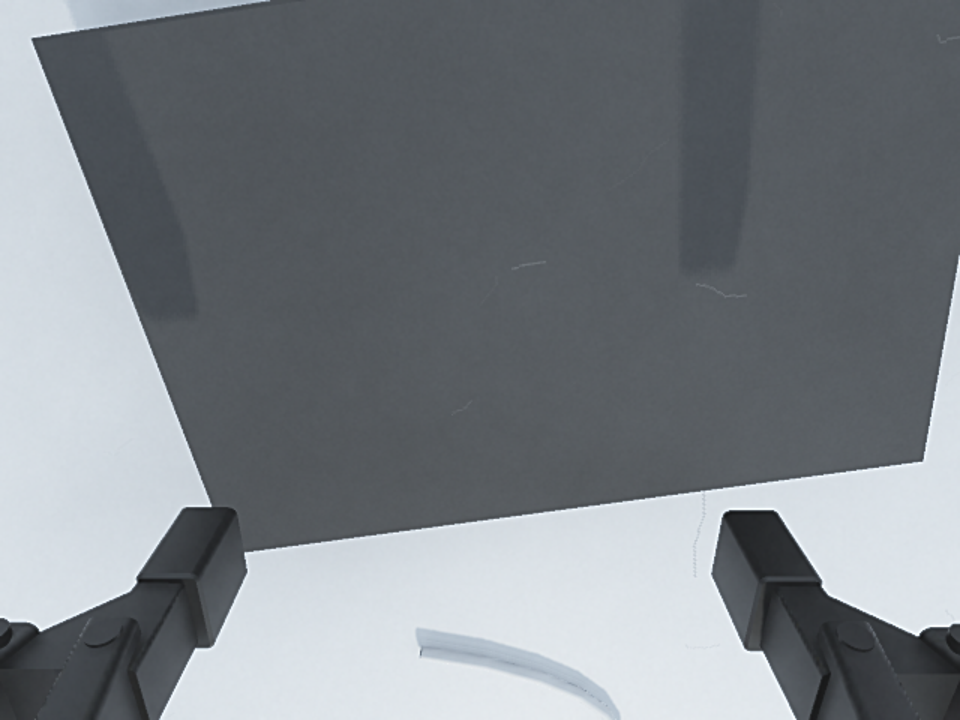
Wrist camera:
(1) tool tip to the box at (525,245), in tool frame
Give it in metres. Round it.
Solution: right 0.01m / up 0.05m / forward 0.02m
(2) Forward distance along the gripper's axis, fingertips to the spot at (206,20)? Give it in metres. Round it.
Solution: approximately 0.02m
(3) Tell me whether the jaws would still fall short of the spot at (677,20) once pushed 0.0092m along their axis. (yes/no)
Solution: yes
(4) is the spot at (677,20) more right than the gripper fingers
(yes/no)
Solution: yes
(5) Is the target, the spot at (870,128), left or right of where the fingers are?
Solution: right
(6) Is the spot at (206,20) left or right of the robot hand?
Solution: left
